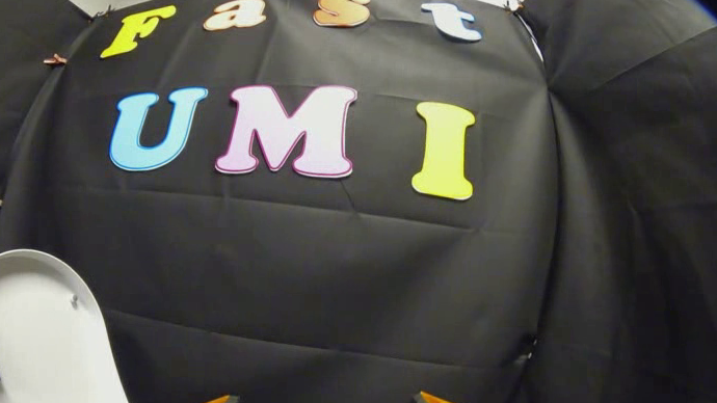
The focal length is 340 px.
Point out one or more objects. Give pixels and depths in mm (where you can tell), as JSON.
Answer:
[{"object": "toilet lid", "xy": [45, 356]}, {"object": "dark cloth wall", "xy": [321, 294], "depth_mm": 742}]

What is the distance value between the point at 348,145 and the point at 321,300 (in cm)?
45.4

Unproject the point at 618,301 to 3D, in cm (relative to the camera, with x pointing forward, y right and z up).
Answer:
(54.0, 56.5, -20.2)

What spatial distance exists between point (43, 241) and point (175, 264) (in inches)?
23.73

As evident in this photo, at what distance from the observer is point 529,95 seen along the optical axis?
0.99 metres

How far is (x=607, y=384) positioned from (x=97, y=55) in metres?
2.20

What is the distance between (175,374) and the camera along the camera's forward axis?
0.66m

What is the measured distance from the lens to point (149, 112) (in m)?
0.93

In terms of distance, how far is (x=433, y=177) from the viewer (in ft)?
2.83

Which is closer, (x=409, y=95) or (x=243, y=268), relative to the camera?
(x=243, y=268)

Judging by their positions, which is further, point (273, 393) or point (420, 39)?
point (420, 39)

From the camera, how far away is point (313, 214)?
2.662 feet

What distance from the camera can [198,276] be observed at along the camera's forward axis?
29.50 inches

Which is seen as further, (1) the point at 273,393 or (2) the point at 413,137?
(2) the point at 413,137

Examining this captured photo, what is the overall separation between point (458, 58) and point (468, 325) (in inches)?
37.27

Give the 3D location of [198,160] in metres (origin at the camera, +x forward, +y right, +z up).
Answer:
(0.863, -0.430, 0.146)

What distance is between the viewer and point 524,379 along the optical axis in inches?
27.23

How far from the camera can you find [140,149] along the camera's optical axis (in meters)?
0.88
